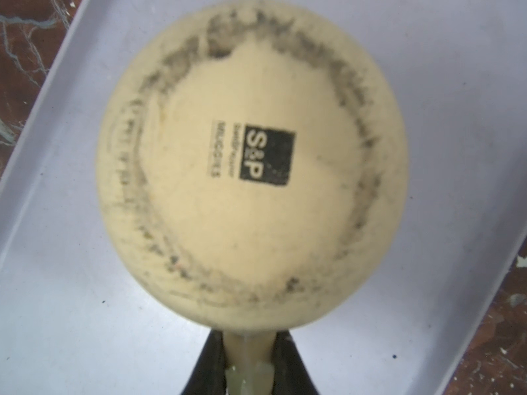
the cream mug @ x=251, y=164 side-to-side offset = 0.2 centimeters to the right.
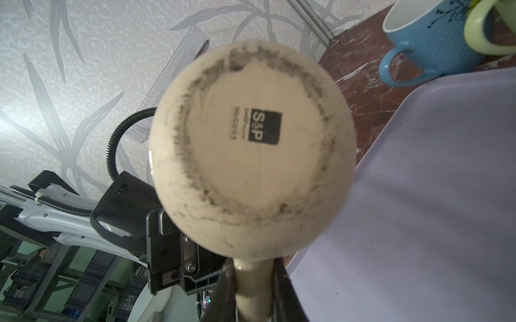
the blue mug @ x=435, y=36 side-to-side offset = 20.6 centimeters to the right.
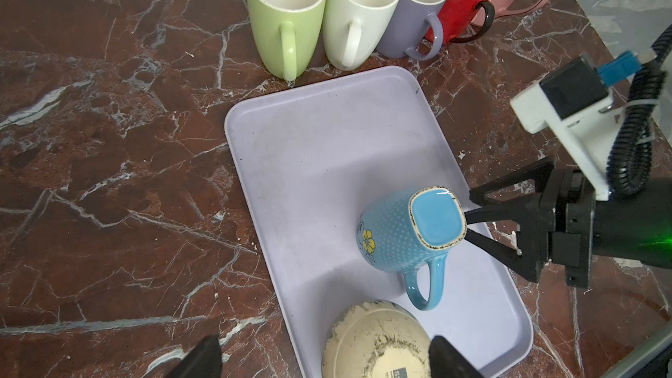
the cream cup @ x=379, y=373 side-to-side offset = 4.0 centimeters to the right.
